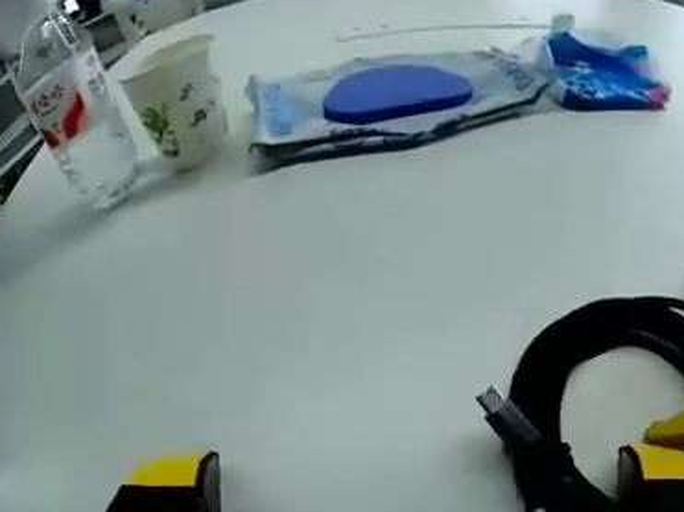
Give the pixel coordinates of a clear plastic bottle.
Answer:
(74, 104)

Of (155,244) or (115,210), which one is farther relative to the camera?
(115,210)

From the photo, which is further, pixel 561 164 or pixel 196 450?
pixel 561 164

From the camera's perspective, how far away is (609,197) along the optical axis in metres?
0.180

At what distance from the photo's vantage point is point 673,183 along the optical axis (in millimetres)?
182

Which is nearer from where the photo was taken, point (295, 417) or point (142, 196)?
point (295, 417)

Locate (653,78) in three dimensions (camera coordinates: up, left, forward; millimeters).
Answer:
(180, -280, 252)

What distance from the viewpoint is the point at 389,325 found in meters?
0.153

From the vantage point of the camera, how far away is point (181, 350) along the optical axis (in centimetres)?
16.2

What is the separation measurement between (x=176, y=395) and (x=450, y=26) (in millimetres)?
473

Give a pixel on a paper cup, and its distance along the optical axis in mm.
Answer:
(176, 94), 217 mm

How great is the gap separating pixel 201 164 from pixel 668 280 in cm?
29.4

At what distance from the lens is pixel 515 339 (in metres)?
0.138

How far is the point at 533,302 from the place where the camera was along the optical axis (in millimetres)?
147

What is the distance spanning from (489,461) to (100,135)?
285 millimetres

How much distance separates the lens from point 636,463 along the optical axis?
0.223ft

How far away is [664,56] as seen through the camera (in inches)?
13.91

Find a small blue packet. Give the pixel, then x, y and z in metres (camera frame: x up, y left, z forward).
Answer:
(600,65), at (0.181, -0.221, 0.265)

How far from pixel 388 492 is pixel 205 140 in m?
0.237

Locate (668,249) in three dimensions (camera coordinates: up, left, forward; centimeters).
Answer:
(0.8, -16.7, 15.1)
